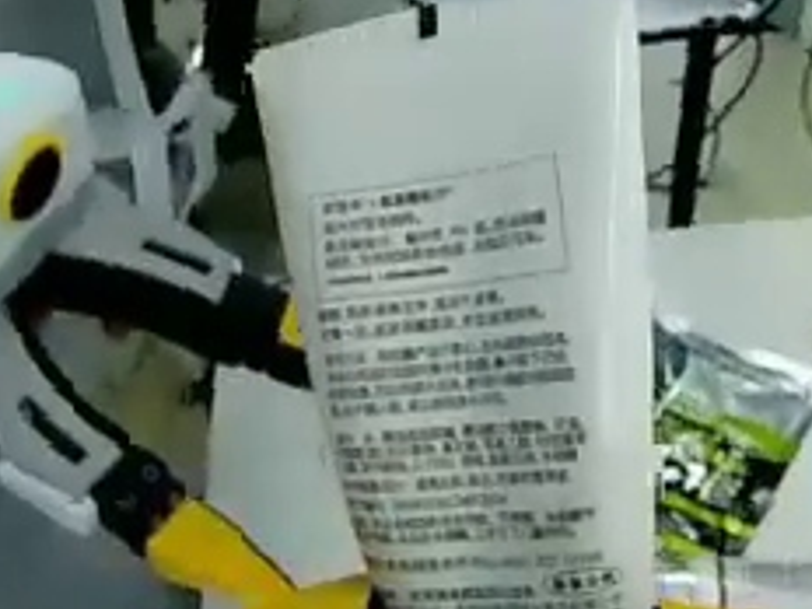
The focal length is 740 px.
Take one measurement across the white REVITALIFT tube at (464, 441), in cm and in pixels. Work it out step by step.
Physical span ≈ 4.4 cm
Opposite edges: (330, 450), (648, 429)
Span in the image = √((648 − 330)² + (450 − 429)²) = 319 px
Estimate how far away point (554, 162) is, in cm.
9.2
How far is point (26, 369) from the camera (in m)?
0.179
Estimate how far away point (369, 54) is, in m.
0.093
